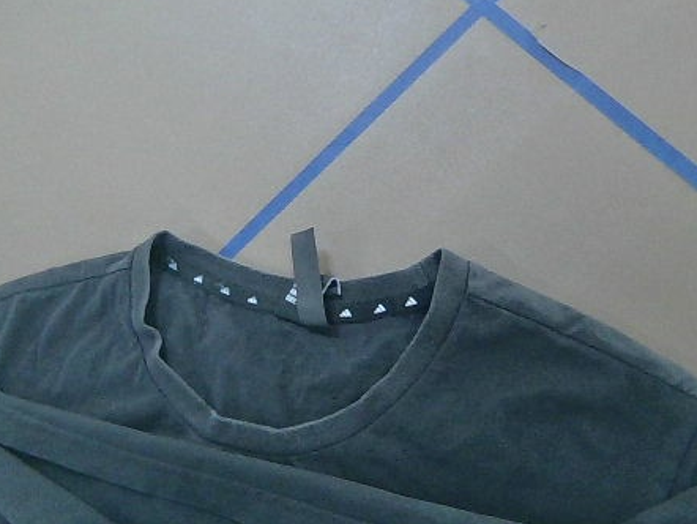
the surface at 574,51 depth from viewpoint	40.7 centimetres
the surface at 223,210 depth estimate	45.1 centimetres
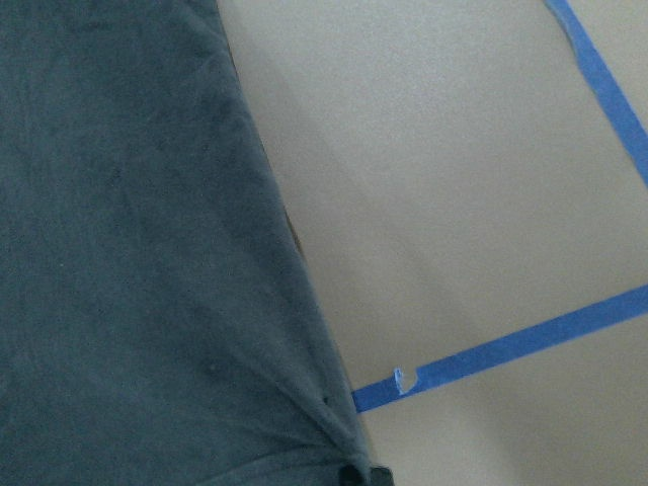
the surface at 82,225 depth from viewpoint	25.4 centimetres
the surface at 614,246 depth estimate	18.5 centimetres
